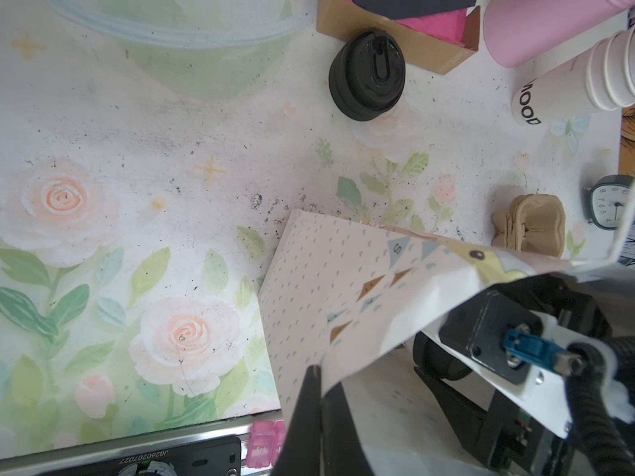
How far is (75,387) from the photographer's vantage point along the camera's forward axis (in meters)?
0.273

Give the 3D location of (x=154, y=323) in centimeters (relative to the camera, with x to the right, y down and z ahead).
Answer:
(-17.4, 8.5, 29.1)

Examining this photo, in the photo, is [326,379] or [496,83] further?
[496,83]

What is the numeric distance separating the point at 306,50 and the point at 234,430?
0.446 meters

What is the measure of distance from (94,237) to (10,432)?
183 millimetres

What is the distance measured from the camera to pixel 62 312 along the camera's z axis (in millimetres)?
267

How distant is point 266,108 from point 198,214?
0.141 m

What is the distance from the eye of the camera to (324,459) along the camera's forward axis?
0.207 feet

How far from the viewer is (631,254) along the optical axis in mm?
563

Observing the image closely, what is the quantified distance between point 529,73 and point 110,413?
2.443 ft

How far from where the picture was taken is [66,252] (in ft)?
0.869

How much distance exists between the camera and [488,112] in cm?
42.3

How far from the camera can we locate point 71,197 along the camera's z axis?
26.4 cm

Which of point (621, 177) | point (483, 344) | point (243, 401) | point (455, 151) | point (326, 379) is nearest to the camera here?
point (326, 379)

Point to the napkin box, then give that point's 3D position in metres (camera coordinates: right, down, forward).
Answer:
(425,49), at (0.141, -0.231, 0.340)

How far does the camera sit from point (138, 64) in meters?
0.275

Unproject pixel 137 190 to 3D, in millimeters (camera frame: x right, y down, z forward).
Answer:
(-187, -46, 280)

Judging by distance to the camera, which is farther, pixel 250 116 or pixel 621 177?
pixel 621 177
